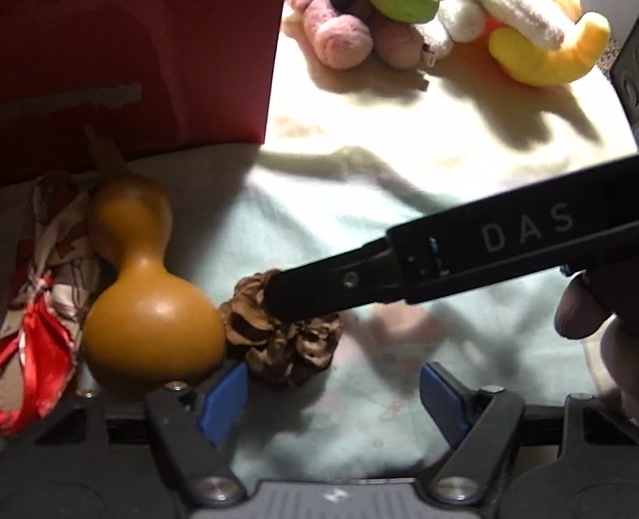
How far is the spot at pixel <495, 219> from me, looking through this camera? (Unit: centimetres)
approx. 8.8 centimeters

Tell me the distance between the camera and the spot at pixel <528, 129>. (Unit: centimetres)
approx. 30.4 centimeters

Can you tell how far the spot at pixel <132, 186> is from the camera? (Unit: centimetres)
approx. 16.6 centimeters

